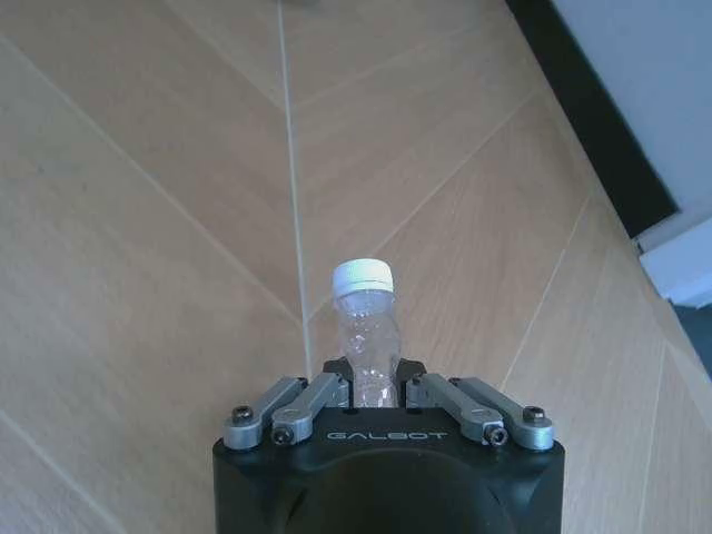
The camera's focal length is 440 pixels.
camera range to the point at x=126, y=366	226 mm.
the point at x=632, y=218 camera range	526 mm.
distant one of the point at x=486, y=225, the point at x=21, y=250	The point at x=486, y=225.
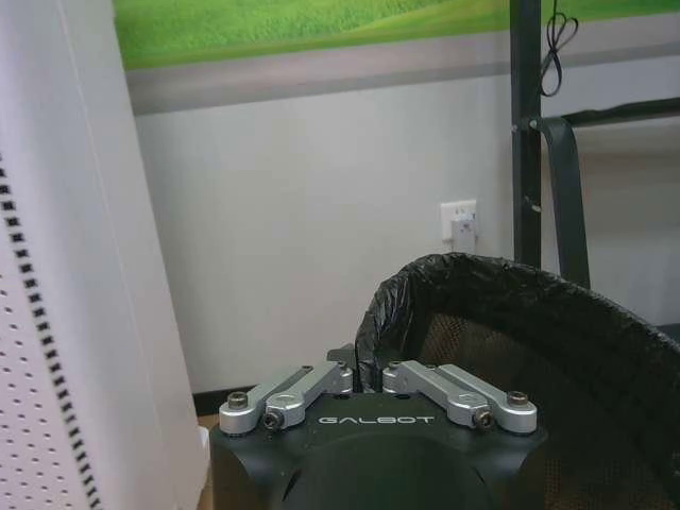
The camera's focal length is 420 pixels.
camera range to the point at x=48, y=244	378 mm.
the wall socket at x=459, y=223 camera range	911 mm.
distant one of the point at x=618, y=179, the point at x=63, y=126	The point at x=618, y=179.
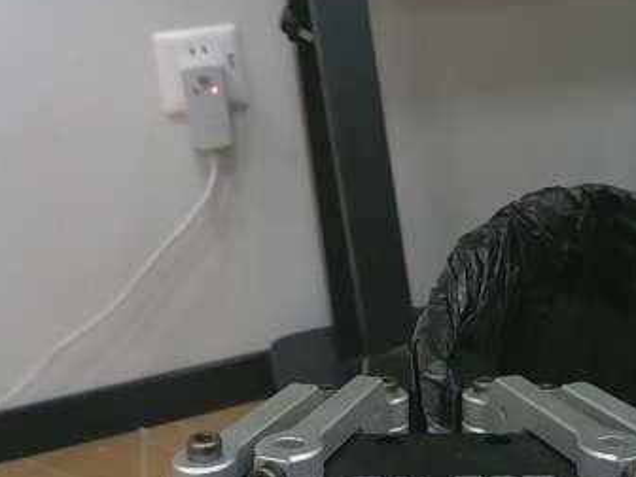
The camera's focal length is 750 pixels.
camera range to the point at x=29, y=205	787 mm.
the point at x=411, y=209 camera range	874 mm.
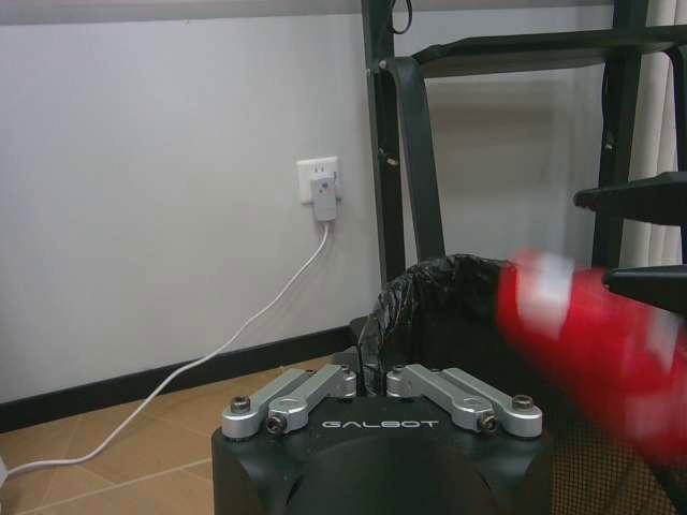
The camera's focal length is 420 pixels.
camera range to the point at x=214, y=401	833 mm.
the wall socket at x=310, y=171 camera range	831 mm.
